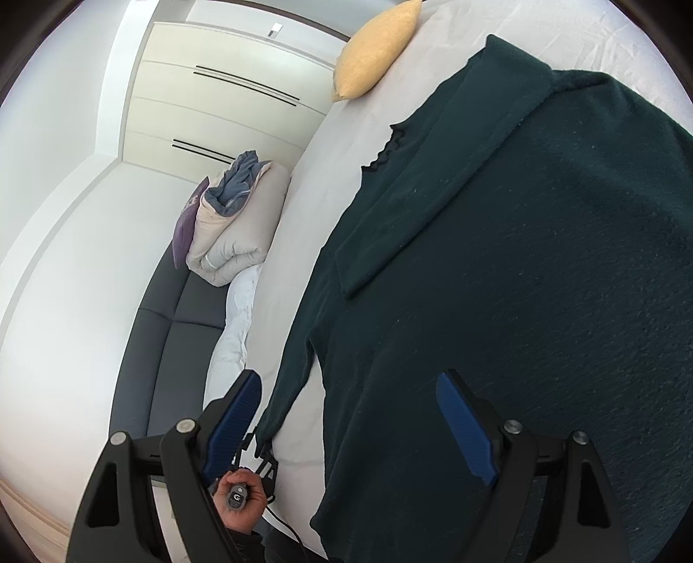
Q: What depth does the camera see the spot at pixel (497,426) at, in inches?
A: Around 2.8 inches.
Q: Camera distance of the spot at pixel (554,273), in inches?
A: Around 4.6 inches.
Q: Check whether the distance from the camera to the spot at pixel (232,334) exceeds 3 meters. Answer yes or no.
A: No.
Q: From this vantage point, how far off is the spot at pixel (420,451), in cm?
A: Around 15.6 centimeters.
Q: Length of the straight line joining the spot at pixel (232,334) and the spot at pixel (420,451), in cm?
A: Around 112.4 centimeters.
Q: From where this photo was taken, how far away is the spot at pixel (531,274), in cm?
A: Around 13.1 centimeters.
